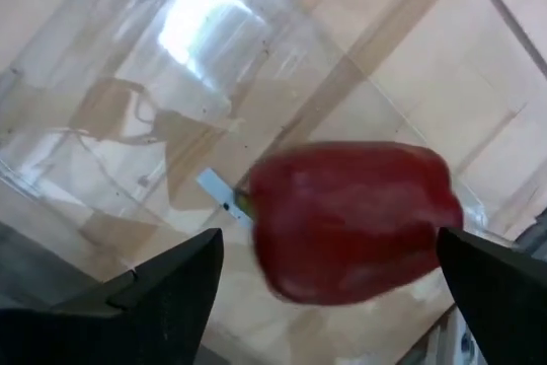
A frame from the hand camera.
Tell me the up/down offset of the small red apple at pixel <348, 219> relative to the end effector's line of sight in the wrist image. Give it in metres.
The up/down offset of the small red apple at pixel <348, 219> from the tool axis, in the gripper frame, is 0.006 meters up.
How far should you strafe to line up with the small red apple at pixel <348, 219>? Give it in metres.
The side offset from the fingertips to the small red apple at pixel <348, 219> works out to 0.006 meters to the right.
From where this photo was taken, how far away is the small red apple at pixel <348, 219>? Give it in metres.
The z-distance from the camera to the small red apple at pixel <348, 219> is 0.113 meters.
